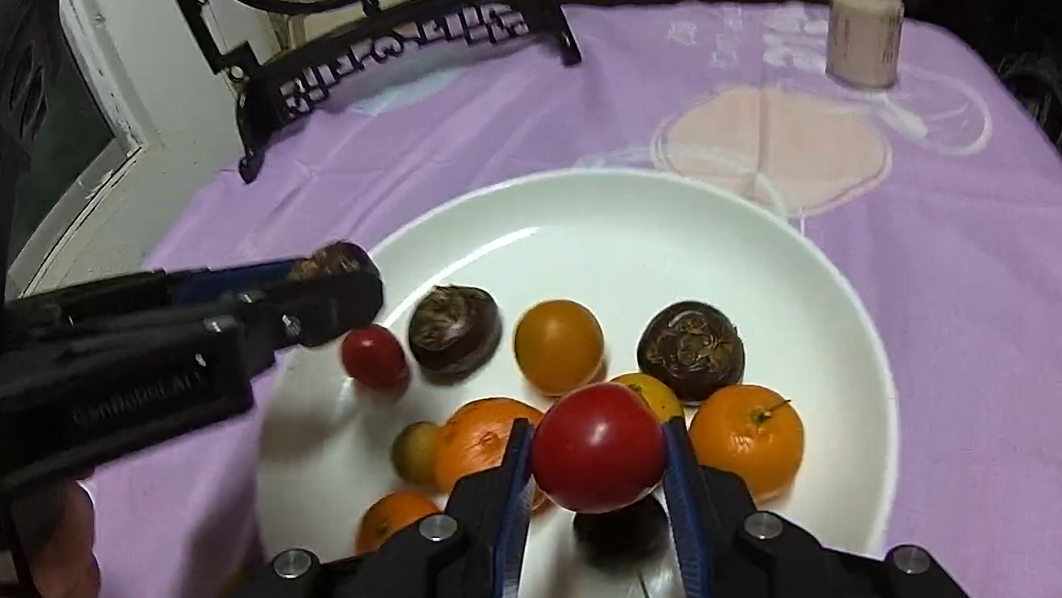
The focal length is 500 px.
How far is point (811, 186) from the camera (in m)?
0.27
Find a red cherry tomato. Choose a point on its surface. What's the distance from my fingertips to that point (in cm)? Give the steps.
Where the fingertips would meet: pixel (606, 445), depth: about 12.9 cm
Red cherry tomato: pixel (597, 445), depth: about 10.1 cm
Forward = object depth - fingertip depth = 10.1 - 12.9 = -2.8 cm
Right of the fingertips: about -0.2 cm
Down from the fingertips: about -0.8 cm
Total distance = sqrt(forward^2 + right^2 + down^2) = sqrt((-2.8)^2 + (-0.2)^2 + (-0.8)^2) = 2.9 cm
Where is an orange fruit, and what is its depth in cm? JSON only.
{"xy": [746, 430], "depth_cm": 14.7}
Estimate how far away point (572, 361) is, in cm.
18.6
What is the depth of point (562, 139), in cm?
34.8
